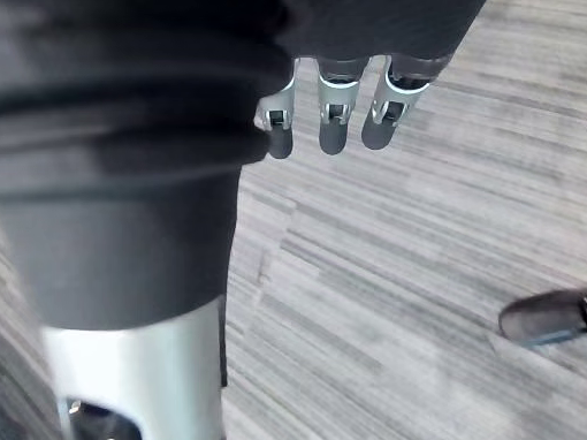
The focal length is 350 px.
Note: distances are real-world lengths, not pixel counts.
The distance separating the point at x=471, y=384 and the point at x=403, y=159 is roughly 39 centimetres.
The camera depth at the point at x=449, y=311 is 58 centimetres.
The camera depth at the point at x=14, y=394 is 114 centimetres.
In camera coordinates, the point at x=471, y=384 has a depth of 55 centimetres.
The camera is separated from the point at x=561, y=68 by 55 centimetres.
The camera depth at the point at x=108, y=416 is 5 centimetres.
